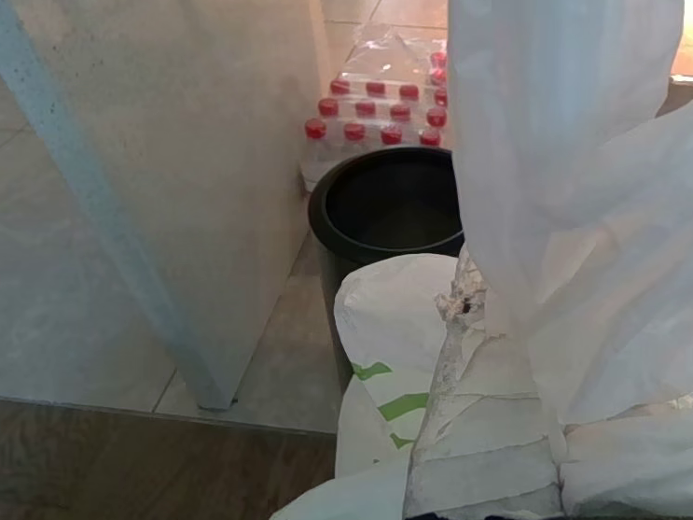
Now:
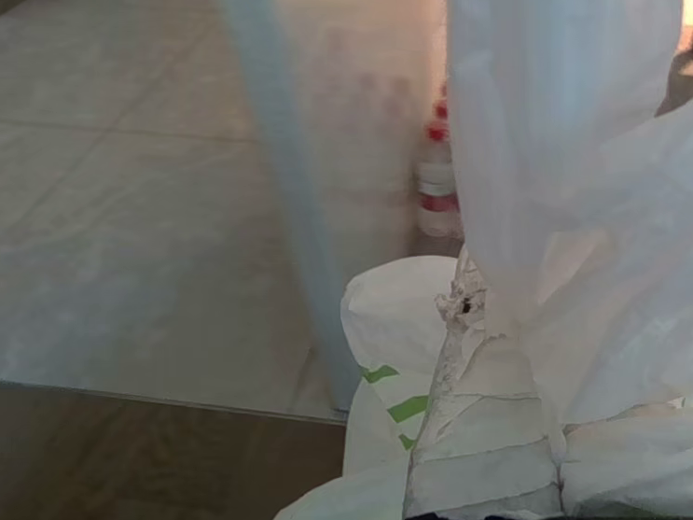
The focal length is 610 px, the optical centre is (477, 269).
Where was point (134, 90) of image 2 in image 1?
[51, 91]
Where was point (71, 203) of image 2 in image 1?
out of view
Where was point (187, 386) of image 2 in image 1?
[54, 385]
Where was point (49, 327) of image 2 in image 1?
out of view
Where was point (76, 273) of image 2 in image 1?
out of view
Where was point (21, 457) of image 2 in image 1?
out of view
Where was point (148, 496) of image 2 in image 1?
out of view
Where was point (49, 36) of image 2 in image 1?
out of view
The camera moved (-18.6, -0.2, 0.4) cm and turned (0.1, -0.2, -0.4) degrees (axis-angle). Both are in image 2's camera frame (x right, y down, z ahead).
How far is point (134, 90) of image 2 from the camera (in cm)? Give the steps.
In image 1: (51, 91)
Lens distortion: small
Without the rotation = (51, 91) rotated by (-0.1, 0.2, 0.4) degrees = (56, 90)
Disparity in x = 56 - 134 = -78 px
Pixels from centre = 56 - 477 = -421 px
Depth = (focal length * move right - pixels from centre * move ahead) / disparity = (610 * (-18.6) - (-421) * 0.4) / (-78) = (-11346 - (-168.4)) / (-78) = -11177.6 / (-78) = 143.3 cm
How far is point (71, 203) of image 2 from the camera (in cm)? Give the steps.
In image 1: out of view, so can't triangulate
Depth by eye ≈ 111.2 cm
